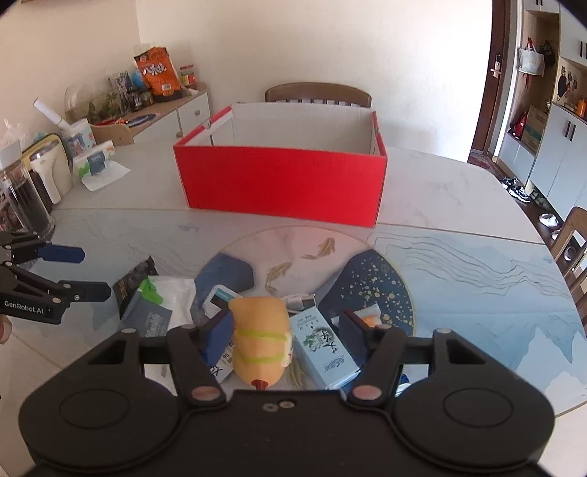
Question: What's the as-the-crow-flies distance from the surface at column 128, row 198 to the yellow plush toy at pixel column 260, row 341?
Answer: ~40.8 centimeters

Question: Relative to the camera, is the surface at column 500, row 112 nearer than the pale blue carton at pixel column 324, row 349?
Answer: no

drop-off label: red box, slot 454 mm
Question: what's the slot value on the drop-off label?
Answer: 454 mm

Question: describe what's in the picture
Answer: A gripper camera view of a table with a jumble of small items near the gripper, an open red box with a white interior behind them, and a kitchen-like room around it.

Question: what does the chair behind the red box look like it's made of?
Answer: It looks like wood.

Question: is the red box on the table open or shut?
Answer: open at the top

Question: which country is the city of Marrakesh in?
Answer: Morocco

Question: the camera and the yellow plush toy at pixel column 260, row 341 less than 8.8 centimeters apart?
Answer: no

